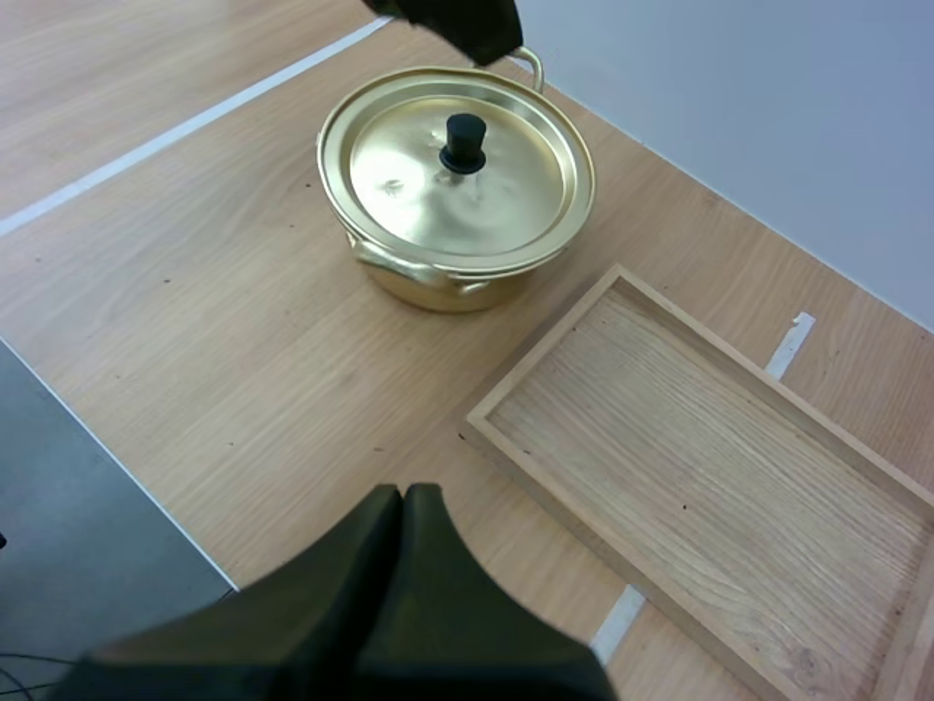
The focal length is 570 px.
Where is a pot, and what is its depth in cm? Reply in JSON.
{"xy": [458, 178], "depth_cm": 33.4}
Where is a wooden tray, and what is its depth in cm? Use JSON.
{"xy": [777, 539], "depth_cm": 32.5}
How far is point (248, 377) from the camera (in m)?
0.340
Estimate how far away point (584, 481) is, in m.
0.327
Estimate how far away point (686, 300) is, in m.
0.412
